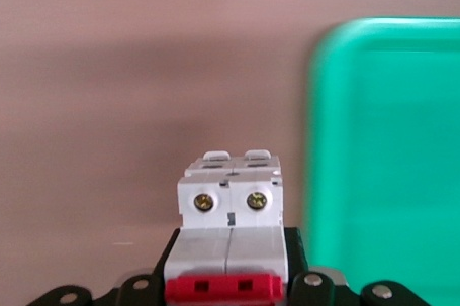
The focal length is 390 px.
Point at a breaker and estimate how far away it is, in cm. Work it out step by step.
Location: (226, 268)
Edge pixels: (173, 248), (285, 248)
Span in the image = 285 - 173 = 112 px
True span ≈ 3.4 cm
Distance from the camera = focal length * true span / span in the image = 390 * 3.4 / 112 = 11.8 cm
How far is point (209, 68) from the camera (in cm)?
27.9
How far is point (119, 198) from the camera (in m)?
0.304
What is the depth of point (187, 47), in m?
0.276
